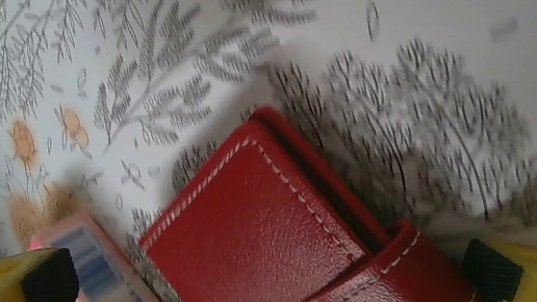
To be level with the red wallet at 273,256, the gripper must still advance 6 mm.
